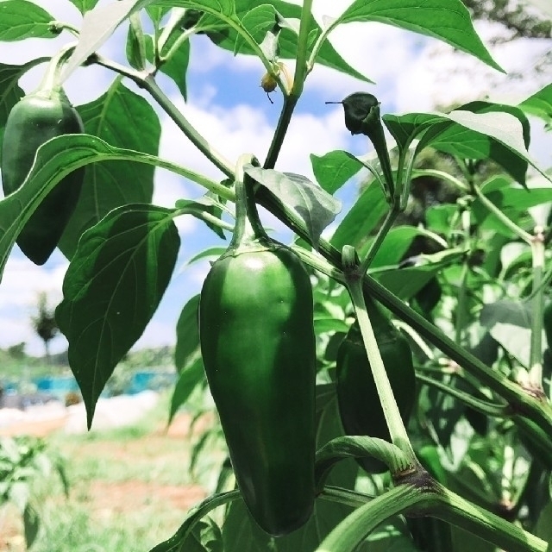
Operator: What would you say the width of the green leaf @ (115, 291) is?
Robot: 3.1 cm
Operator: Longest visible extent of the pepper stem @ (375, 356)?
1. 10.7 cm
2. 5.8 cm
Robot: 2.
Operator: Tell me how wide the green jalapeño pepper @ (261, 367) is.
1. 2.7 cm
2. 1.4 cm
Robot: 1.
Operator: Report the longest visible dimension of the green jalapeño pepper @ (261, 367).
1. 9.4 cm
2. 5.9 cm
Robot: 1.
